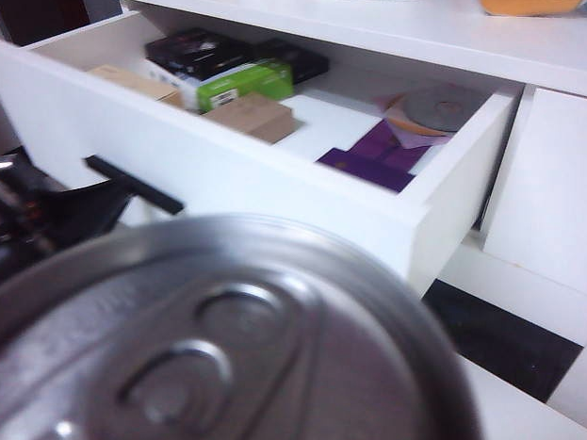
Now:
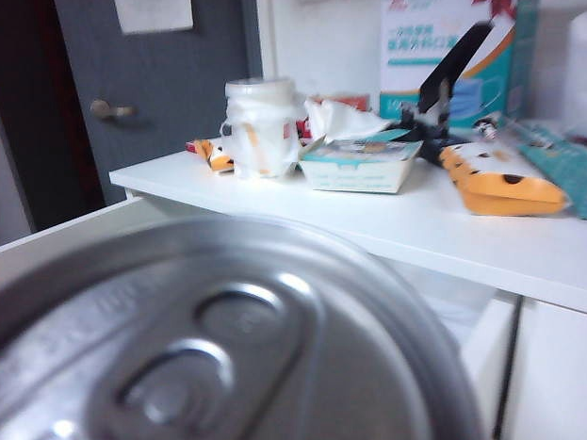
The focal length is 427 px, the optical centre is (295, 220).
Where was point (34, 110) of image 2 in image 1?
out of view
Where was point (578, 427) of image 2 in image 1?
[553, 208]
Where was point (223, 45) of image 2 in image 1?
out of view
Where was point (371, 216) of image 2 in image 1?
[384, 16]
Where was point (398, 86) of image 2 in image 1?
out of view
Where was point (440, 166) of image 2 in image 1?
out of view
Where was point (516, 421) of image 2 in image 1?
[498, 208]
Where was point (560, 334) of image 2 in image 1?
[552, 120]
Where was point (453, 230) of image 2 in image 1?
[466, 27]
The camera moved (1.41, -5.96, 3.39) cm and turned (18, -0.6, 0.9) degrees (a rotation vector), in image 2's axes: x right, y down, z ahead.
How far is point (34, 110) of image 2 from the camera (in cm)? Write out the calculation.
Same point in image 1: out of view, so can't triangulate
Depth by eye ~ 158.9 cm
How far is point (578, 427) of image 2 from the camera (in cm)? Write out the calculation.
Same point in image 1: (553, 208)
Lens distortion: small
With the camera's turn undone = (553, 208) rotated by (-18, 0.6, -0.9) degrees = (571, 342)
Disparity in y = 342 - 427 = -85 px
Pixels from centre = 342 - 220 = 122 px
Depth = (focal length * move down - pixels from centre * move ahead) / disparity = (427 * (-5.96) - 122 * 3.39) / (-85) = (-2544.92 - 413.58) / (-85) = -2958.5 / (-85) = 34.8 cm
